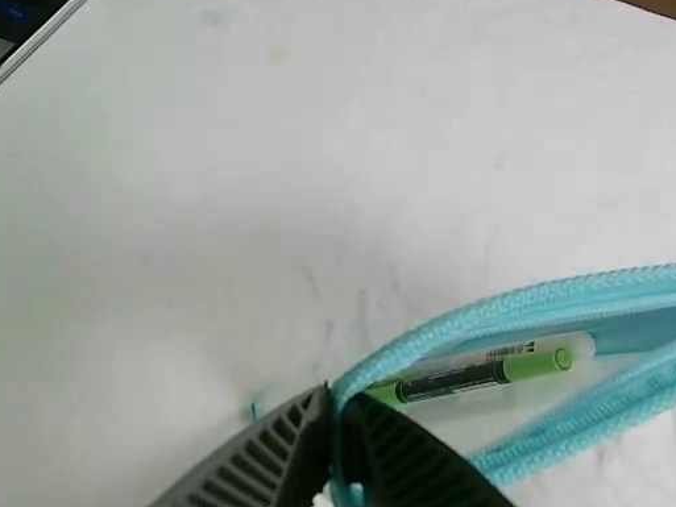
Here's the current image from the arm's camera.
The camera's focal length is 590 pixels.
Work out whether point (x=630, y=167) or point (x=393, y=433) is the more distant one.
Point (x=630, y=167) is farther.
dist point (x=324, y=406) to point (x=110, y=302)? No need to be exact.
Looks like 27 cm.
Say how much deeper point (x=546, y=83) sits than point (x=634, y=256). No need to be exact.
Close to 5 cm.
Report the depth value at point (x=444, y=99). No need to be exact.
Maybe 41 cm.
